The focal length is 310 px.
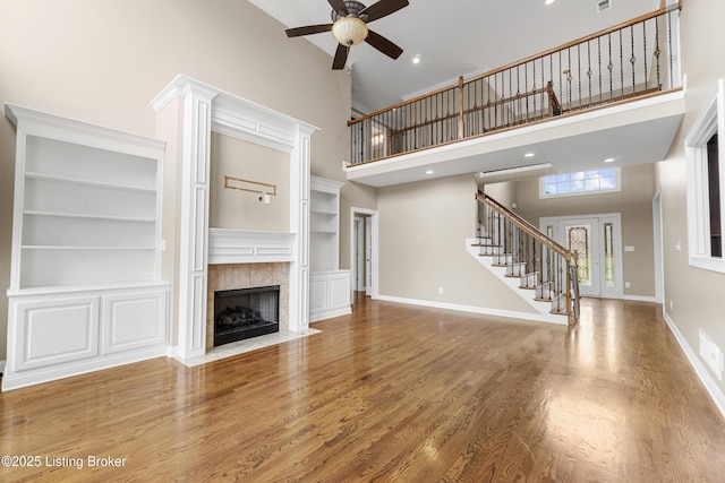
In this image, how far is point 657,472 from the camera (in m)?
1.66

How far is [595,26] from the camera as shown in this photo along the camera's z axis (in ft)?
19.1

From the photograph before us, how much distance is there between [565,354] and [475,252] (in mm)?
2636

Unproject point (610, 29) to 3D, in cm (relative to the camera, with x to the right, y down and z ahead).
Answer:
(313, -268, 394)

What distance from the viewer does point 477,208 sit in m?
6.11

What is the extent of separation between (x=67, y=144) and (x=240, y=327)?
2757mm

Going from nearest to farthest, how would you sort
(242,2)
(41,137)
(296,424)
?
(296,424) → (41,137) → (242,2)

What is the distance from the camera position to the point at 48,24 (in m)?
3.21

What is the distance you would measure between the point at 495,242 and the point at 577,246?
2.72 metres

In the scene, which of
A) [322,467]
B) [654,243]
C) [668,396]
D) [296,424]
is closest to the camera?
[322,467]

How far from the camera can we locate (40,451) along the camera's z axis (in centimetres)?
184

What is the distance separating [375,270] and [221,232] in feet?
14.0

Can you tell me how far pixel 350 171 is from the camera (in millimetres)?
6566

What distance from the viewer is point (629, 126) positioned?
12.2 ft

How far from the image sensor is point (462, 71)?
736 centimetres

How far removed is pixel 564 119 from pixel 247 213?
433cm

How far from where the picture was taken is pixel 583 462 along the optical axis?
5.68ft

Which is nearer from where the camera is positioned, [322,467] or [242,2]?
[322,467]

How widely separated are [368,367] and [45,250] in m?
3.48

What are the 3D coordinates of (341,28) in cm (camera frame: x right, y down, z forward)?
(-22, -225, 330)

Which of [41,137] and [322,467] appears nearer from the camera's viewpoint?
[322,467]

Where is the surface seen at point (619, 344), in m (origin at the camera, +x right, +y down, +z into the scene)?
(3.21, 1.29, 3.91)

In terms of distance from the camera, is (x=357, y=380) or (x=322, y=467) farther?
(x=357, y=380)
